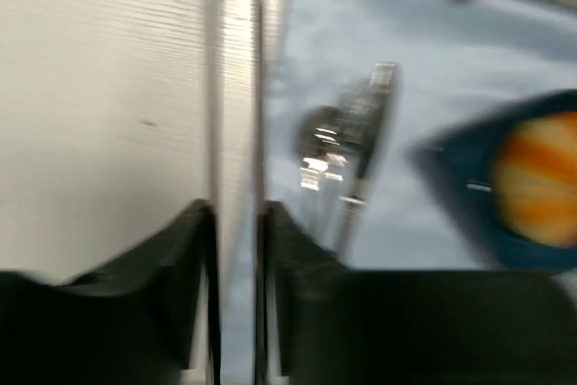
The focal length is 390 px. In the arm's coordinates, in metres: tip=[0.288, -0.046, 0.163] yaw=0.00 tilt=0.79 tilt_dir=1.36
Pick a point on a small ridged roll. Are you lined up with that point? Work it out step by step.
Small ridged roll: at (535, 162)
Spot straight below the gripper: (206, 164)
Offset right in the picture ≈ 0.247 m
Offset up in the picture ≈ 0.001 m
Picture right, in the arm's axes = (cos(yaw), sin(yaw)) = (cos(0.00), sin(0.00)) = (1.000, 0.000)
Picture up, in the arm's axes = (-sin(yaw), cos(yaw)) = (0.000, 1.000)
Move = offset right × picture right + offset up × picture up = 0.247 × (1.000, 0.000) + 0.001 × (0.000, 1.000) = (0.247, 0.001) m
New position = tip + move = (0.288, -0.046) + (0.247, 0.001) = (0.535, -0.045) m
Distance to move = √(0.247² + 0.001²) = 0.247 m
Lined up (within 0.02 m)? 0.247 ≥ 0.02, so no
